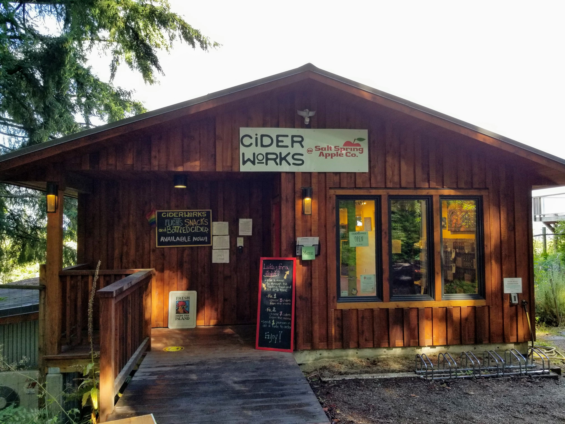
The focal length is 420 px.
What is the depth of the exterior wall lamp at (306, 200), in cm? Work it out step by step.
Endpoints: (306, 187), (306, 214)
True size ≈ 38.0 cm
Size in pixels = 214 − 187 = 27 px
Depth = focal length × true size / size in pixels = 420 × 38.0 / 27 = 591.1 cm
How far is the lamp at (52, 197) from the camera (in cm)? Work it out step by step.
Endpoints: (52, 182), (51, 212)
True size ≈ 38.7 cm
Size in pixels = √((52 − 51)² + (212 − 182)²) = 30 px
Depth = focal length × true size / size in pixels = 420 × 38.7 / 30 = 541.8 cm
